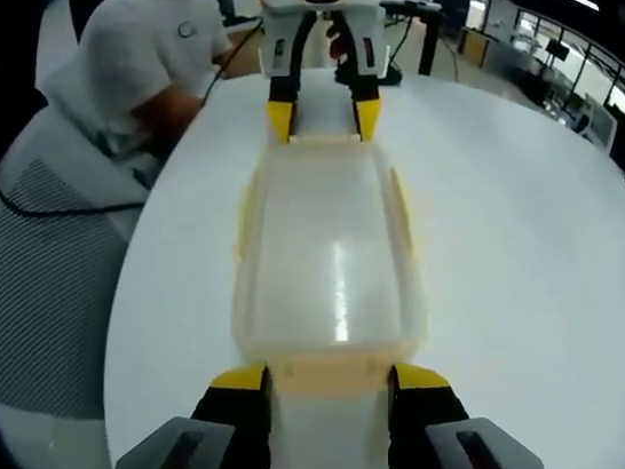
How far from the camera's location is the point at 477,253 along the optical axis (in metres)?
0.149

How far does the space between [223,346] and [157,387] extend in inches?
2.41

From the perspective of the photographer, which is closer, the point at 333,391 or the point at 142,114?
the point at 333,391

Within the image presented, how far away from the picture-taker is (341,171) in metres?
0.187

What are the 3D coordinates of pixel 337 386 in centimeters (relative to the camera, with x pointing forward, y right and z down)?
(10.4, 1.1, 7.6)

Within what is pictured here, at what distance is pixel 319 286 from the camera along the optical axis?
135 millimetres

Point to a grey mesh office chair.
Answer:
(39, 256)

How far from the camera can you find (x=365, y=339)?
11.7 centimetres

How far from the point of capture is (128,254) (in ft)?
0.547

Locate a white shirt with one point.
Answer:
(152,52)

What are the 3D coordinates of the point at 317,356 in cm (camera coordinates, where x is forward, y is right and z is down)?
(11.3, 0.2, 6.2)

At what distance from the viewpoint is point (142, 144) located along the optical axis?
0.426m

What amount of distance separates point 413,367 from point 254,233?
12.3 centimetres

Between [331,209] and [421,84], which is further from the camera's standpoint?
[421,84]

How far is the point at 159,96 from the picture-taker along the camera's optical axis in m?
0.361

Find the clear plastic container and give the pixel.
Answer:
[330,249]

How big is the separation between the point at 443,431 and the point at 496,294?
0.419 ft

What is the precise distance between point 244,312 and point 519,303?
192 millimetres

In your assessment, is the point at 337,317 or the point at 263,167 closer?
the point at 337,317

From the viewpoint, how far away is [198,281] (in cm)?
15.0
